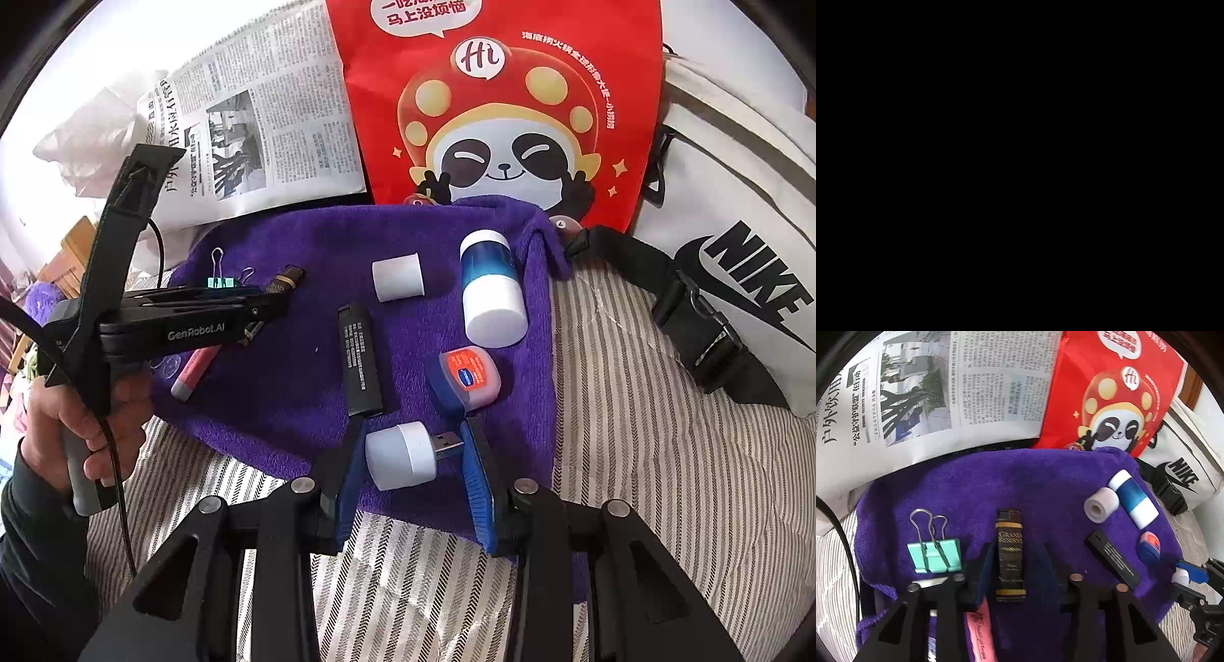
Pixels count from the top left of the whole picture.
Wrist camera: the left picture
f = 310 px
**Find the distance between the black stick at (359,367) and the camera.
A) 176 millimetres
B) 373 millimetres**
A)

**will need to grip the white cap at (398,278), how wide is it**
32 millimetres

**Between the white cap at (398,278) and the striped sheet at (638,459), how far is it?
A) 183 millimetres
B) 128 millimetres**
A)

